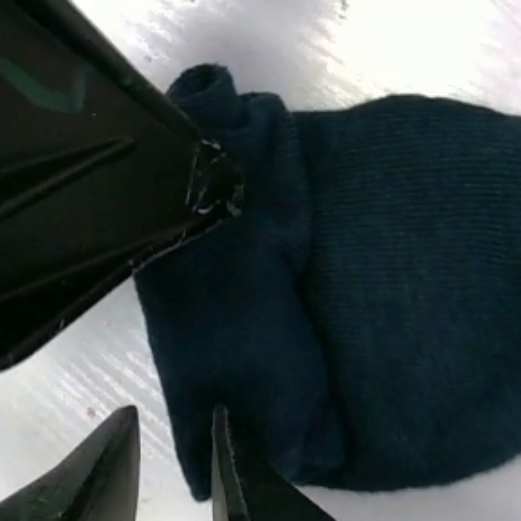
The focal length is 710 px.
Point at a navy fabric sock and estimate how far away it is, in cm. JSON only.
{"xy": [406, 309], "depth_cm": 14.9}
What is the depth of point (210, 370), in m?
0.153
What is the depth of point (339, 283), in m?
0.153
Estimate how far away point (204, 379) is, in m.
0.154
